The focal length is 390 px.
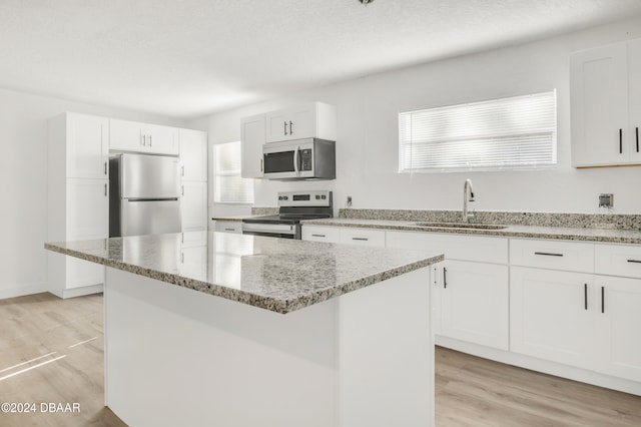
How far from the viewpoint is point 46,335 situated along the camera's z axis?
336 cm

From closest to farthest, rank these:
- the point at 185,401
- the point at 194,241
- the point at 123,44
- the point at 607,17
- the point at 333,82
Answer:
the point at 185,401, the point at 194,241, the point at 607,17, the point at 123,44, the point at 333,82

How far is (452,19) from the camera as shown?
279 cm

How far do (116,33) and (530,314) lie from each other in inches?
142

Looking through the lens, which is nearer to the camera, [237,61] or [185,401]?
[185,401]

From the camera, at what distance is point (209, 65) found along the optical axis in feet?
12.3

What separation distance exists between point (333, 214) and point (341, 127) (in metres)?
0.96

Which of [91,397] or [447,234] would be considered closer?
[91,397]

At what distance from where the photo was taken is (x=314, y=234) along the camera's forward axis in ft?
12.3

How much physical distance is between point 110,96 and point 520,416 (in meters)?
5.17

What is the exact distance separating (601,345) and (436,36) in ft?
7.90

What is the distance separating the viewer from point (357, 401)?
1161 millimetres

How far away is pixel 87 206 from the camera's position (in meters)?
4.62

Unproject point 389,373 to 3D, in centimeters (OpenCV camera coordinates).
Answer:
(23, 54, 133)

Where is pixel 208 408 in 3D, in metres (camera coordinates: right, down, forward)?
(-0.42, 0.74, 1.50)

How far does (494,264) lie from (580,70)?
1.40 metres

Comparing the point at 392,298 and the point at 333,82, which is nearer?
the point at 392,298

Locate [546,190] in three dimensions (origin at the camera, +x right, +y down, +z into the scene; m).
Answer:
(1.77, -0.18, 3.08)

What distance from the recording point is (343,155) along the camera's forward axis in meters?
4.34

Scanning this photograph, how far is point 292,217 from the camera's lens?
14.7 feet

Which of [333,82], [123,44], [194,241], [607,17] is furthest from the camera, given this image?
[333,82]

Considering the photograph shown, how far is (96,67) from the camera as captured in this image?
3.79m

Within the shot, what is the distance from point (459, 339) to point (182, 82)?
372 centimetres
